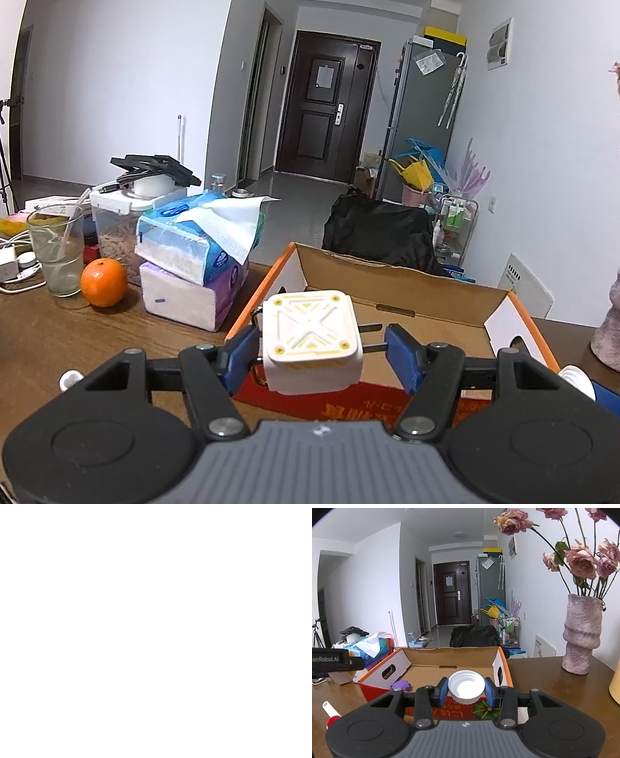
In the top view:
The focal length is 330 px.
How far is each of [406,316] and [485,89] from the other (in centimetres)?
212.9

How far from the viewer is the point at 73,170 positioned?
105.93 inches

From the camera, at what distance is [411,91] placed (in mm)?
2481

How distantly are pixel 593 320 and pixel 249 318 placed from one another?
0.985 meters

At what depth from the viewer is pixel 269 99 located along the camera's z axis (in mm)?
3666

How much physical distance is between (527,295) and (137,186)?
1.321 meters

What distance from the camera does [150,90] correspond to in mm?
2295

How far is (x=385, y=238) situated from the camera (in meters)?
1.439

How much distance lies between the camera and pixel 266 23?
3004 millimetres

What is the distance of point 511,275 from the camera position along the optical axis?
1.240m

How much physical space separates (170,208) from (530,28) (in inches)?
75.22

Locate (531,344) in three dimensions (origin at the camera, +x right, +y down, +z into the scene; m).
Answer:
(0.263, 0.112, 0.315)

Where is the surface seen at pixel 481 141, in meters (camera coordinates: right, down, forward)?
(1.121, -0.730, 1.860)

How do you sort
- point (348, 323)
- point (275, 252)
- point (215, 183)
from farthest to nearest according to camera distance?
point (215, 183) → point (275, 252) → point (348, 323)

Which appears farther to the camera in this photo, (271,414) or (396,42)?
(396,42)

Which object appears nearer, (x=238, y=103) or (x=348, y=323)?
(x=348, y=323)

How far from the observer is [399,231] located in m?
1.434

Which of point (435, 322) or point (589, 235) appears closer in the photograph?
point (435, 322)

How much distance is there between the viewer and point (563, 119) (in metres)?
0.941

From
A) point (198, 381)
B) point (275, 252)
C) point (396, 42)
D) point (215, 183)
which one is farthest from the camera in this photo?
point (396, 42)

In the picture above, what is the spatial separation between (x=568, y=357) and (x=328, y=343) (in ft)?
1.613

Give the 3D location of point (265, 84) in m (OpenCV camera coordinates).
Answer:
(-0.546, -1.988, 3.519)

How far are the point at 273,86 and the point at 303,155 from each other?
1.122 metres
